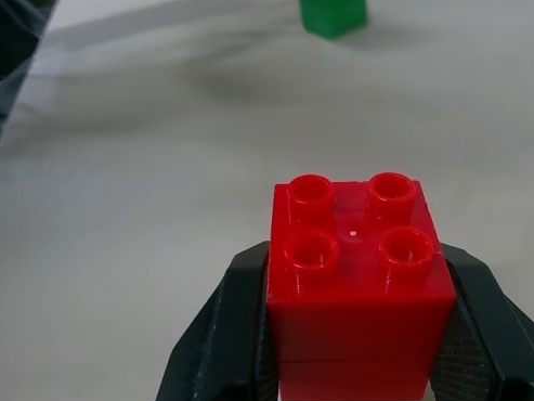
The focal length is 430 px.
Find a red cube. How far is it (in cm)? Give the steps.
Location: (362, 293)
Edges: (267, 289), (451, 286)
Size in the image = sqrt((451 - 267)^2 + (289 - 286)^2) = 184 px
Physical size ≈ 3.0 cm
Depth = focal length * physical size / size in the image = 430 * 3.0 / 184 = 7.0 cm
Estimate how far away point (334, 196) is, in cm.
8.6
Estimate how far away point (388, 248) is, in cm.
7.2
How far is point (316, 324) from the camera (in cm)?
7.1
